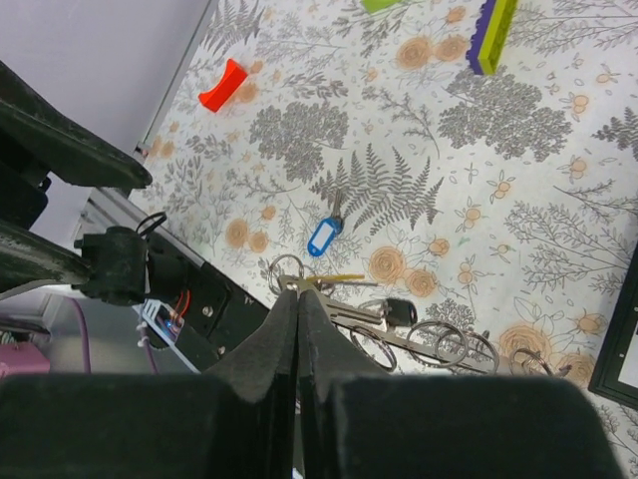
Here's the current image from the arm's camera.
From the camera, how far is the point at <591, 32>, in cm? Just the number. 39.6
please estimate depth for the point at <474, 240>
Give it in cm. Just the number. 41.3
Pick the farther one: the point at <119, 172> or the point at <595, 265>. point at <595, 265>
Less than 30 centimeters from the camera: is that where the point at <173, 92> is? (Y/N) N
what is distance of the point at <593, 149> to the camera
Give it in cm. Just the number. 37.6
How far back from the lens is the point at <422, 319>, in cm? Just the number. 42.3
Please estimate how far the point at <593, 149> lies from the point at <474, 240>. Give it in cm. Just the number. 12.4
